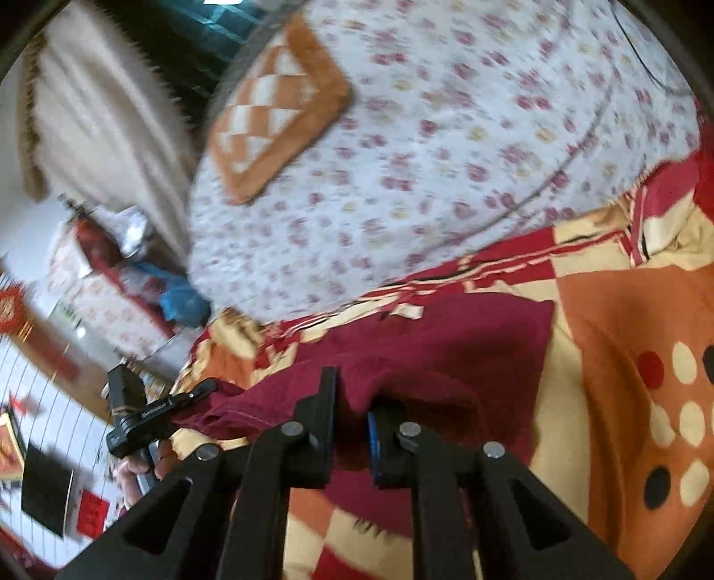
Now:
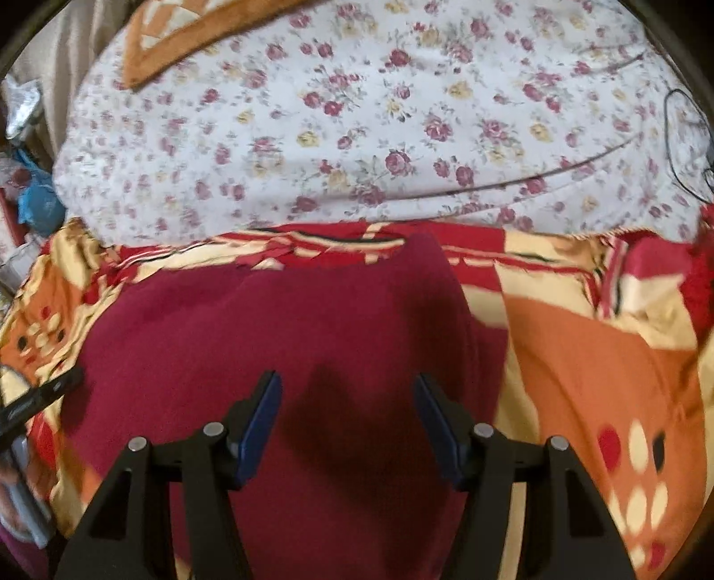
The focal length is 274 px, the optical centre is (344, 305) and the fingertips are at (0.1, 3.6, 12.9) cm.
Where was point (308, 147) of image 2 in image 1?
[402, 219]
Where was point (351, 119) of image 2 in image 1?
[420, 189]
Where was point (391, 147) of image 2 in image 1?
[453, 200]
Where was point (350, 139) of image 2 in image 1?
[426, 204]
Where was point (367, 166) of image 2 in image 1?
[444, 220]
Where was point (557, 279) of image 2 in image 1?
[598, 249]
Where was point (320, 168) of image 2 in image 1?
[415, 232]
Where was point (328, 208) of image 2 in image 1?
[431, 256]
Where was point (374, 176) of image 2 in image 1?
[451, 225]
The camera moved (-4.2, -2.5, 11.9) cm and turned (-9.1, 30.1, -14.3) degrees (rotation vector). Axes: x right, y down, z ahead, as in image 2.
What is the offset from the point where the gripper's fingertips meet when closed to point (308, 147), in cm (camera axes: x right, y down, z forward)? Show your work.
Same point in image 1: (402, 219)
Lens distortion: too large to triangulate
Depth by eye ≈ 26.4 cm
Right of the camera ≈ -4.0 cm
Down from the camera ≈ -17.3 cm
Offset = (right, down, depth) - fingertips = (-4.0, -17.3, 26.4) - (0.1, 3.6, 12.9) = (-4.1, -20.9, 13.5) cm
Between the fingers? no
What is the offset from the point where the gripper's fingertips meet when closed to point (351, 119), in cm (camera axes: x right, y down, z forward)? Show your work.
Same point in image 1: (420, 189)
Lens distortion: too large to triangulate
Depth by eye ≈ 24.6 cm
Right of the camera ≈ 0.7 cm
Down from the camera ≈ -19.9 cm
Offset = (right, down, depth) - fingertips = (0.7, -19.9, 24.6) - (0.1, 3.6, 12.9) = (0.6, -23.5, 11.7) cm
Between the fingers? no
